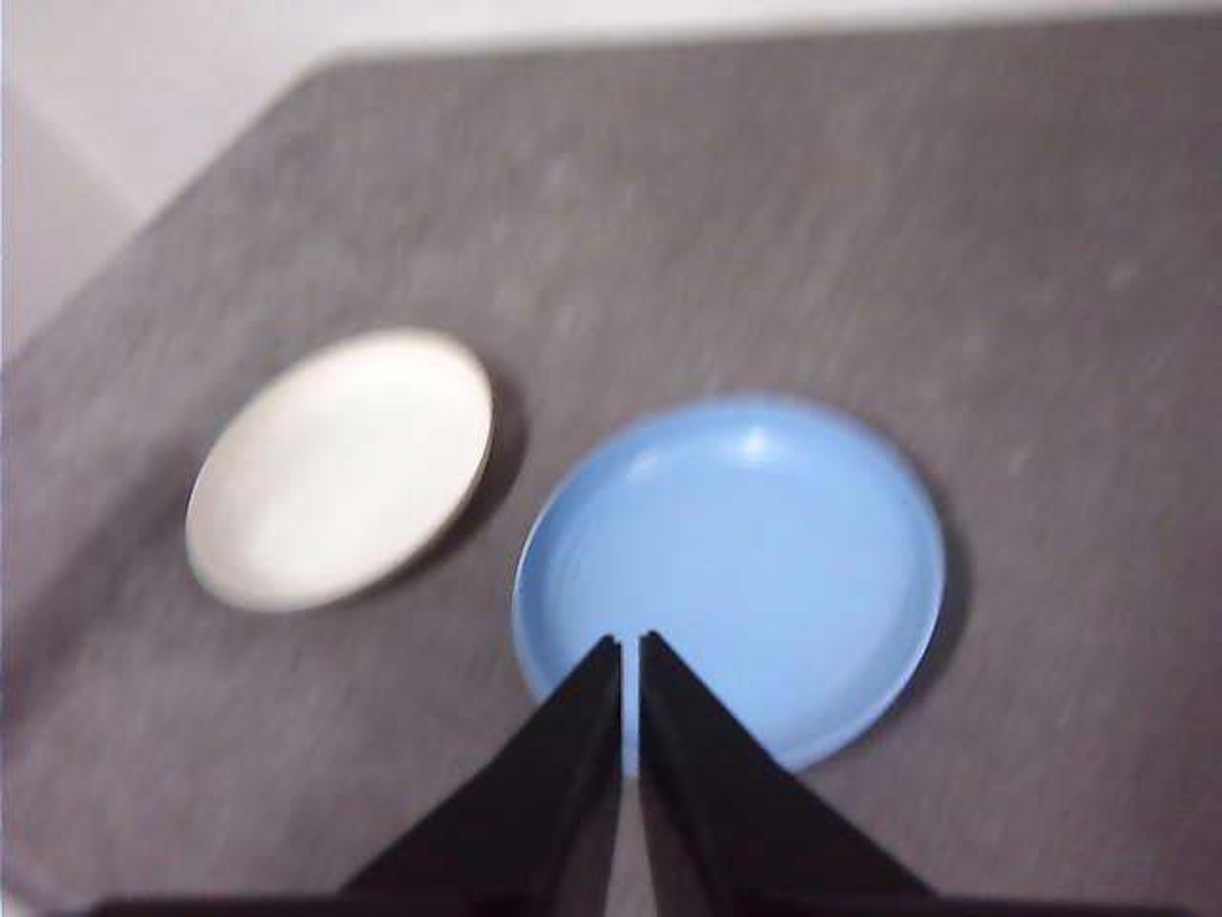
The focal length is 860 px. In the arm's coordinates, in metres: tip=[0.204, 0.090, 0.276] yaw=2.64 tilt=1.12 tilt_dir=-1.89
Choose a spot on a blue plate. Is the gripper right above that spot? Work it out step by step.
Blue plate: at (757, 530)
Going straight down, the gripper lands: below the image
Gap right in the image ≈ -0.017 m
Gap up in the image ≈ 0.196 m
Image right, in the arm's axes = (cos(yaw), sin(yaw)) = (cos(2.64), sin(2.64)) = (-0.877, 0.481)
Image up, in the arm's axes = (-sin(yaw), cos(yaw)) = (-0.481, -0.877)
Move = gap right × image right + gap up × image up = -0.017 × (-0.877, 0.481) + 0.196 × (-0.481, -0.877) = (-0.079, -0.180) m
Goal = tip + move = (0.204, 0.090) + (-0.079, -0.180) = (0.125, -0.090) m
Length of the move = √((-0.079)² + (-0.180)²) = 0.197 m
Lined up (within 0.02 m)? 0.197 ≥ 0.02, so no
